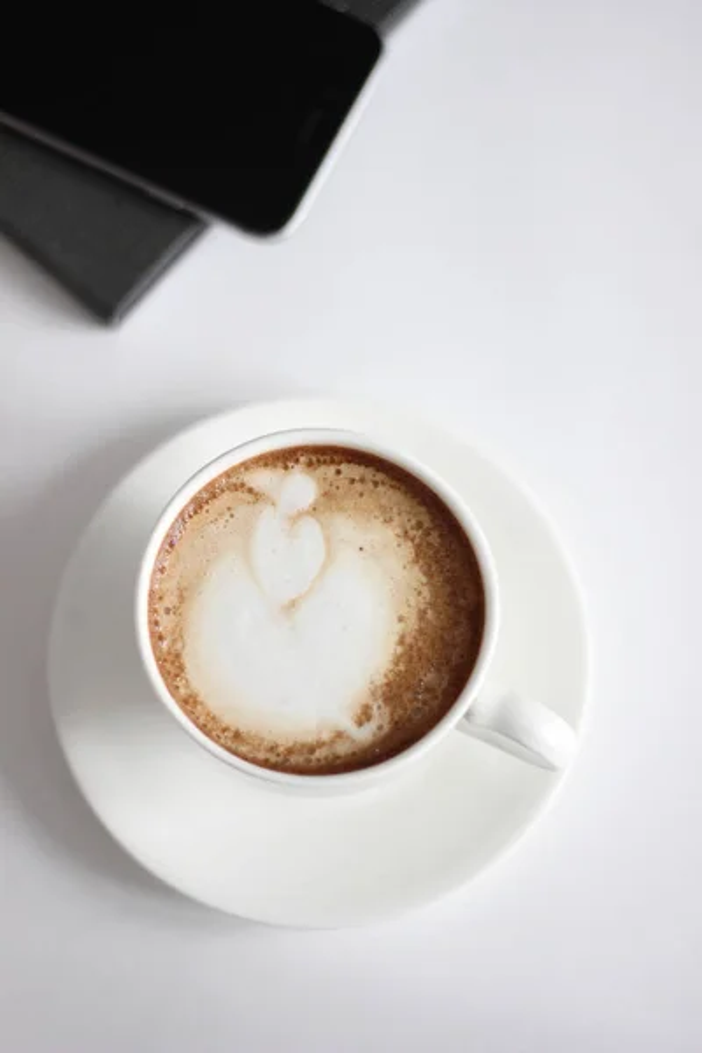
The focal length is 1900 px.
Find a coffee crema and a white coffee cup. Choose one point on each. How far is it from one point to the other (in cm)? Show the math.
Coffee crema: pixel (316, 611), depth ≈ 48.6 cm
White coffee cup: pixel (476, 695), depth ≈ 47.2 cm
Gap across the image ≈ 4.5 cm
Depth gap = 48.6 − 47.2 = 1.4 cm
Distance = √(gap across the image² + depth gap²) = √(4.5² + 1.4²) = 4.7 cm
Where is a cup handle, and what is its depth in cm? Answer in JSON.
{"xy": [520, 729], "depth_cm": 46.1}
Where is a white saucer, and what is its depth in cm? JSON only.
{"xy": [271, 823], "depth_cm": 50.1}
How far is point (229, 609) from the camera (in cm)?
48.6
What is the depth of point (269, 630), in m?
0.484
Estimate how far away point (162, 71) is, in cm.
51.8
